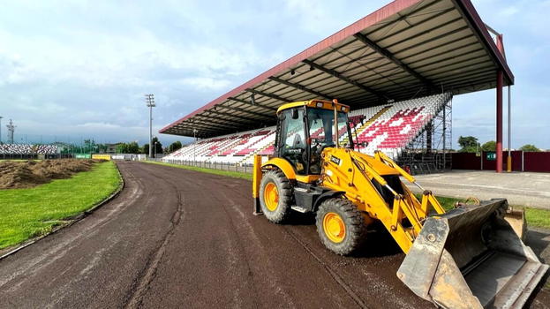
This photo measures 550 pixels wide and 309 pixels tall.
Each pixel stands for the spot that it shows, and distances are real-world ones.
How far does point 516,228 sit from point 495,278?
1.21 meters

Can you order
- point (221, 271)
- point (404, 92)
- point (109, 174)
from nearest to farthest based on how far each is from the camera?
1. point (221, 271)
2. point (109, 174)
3. point (404, 92)

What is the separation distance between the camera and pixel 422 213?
3.66 m

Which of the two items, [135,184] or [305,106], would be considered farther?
[135,184]

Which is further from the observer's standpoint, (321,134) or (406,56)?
(406,56)

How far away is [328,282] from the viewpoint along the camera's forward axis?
3.15 metres

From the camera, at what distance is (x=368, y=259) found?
3.79m

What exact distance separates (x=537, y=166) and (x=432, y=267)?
28918 mm

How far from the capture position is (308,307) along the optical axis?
8.73 feet

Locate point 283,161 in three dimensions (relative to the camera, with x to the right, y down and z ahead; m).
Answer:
(0.20, 0.15, 5.84)

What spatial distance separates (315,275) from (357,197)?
4.41ft

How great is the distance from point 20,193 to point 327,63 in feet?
55.9

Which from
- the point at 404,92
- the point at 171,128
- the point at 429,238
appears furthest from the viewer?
the point at 171,128

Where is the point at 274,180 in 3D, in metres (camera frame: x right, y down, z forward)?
(-0.02, 0.57, 5.61)

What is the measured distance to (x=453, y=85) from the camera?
840 inches

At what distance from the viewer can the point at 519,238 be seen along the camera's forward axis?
354 cm

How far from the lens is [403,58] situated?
54.2 feet

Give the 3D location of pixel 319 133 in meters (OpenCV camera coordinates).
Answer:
(0.93, -0.44, 5.42)

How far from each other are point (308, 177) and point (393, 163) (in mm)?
1525

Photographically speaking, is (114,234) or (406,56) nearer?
(114,234)

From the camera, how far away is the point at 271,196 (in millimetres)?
6105

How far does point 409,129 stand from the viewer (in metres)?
20.0

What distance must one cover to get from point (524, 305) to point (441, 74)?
66.8ft
